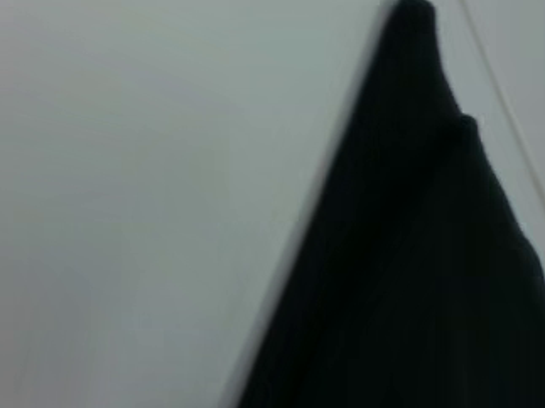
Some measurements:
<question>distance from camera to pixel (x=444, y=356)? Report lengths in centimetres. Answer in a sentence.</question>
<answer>Pixel (x=444, y=356) has a depth from the camera of 28.1 centimetres.</answer>
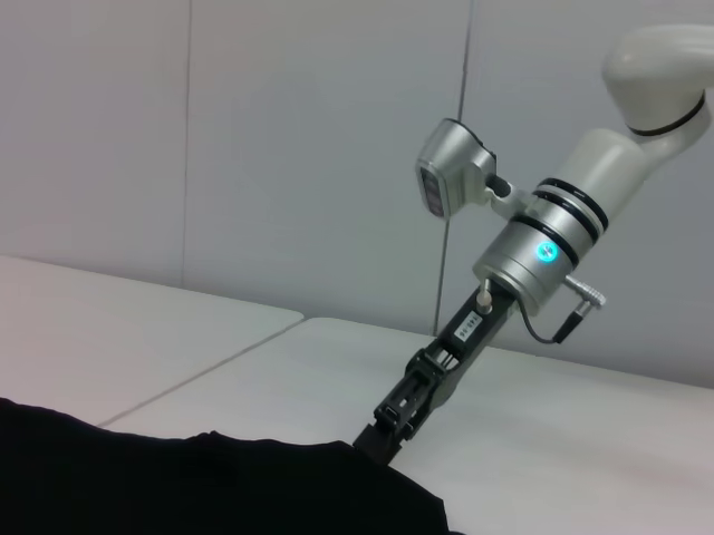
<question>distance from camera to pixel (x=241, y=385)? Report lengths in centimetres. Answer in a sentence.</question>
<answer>Pixel (x=241, y=385) has a depth from the camera of 63.2 centimetres.</answer>
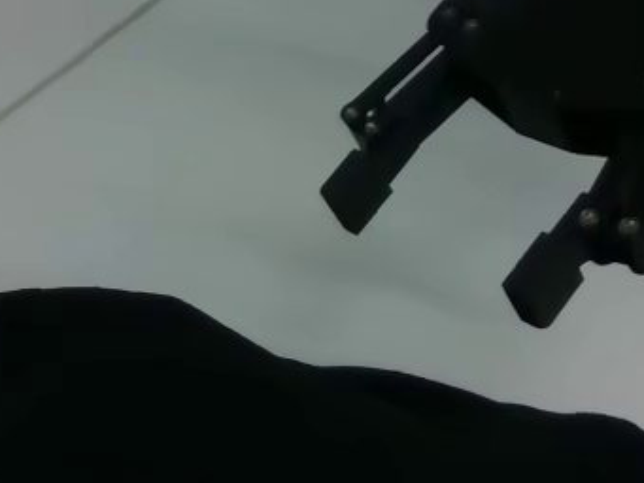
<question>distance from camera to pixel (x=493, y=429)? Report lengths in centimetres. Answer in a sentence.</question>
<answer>Pixel (x=493, y=429) has a depth from the camera of 39.4 centimetres.</answer>
